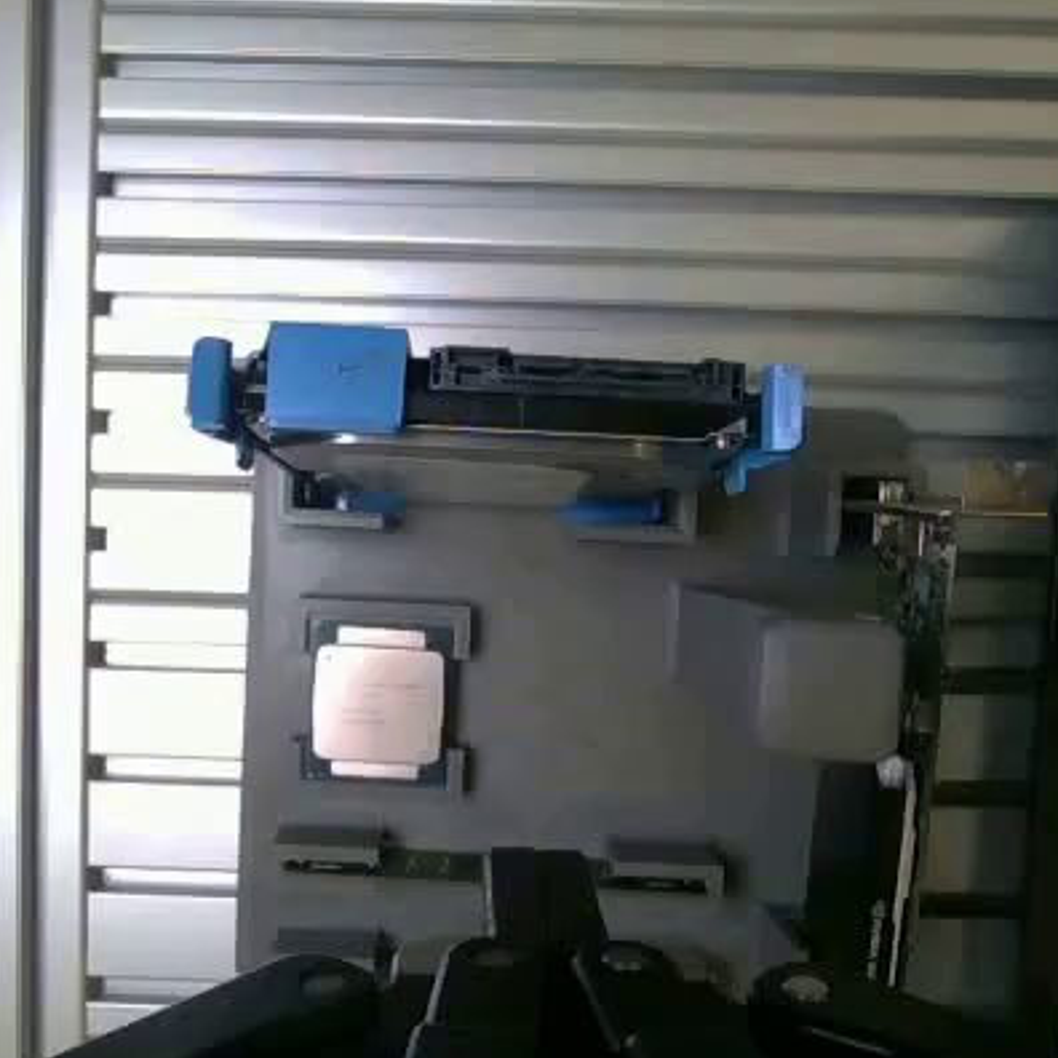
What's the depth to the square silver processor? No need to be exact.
34 cm
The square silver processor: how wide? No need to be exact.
4 cm
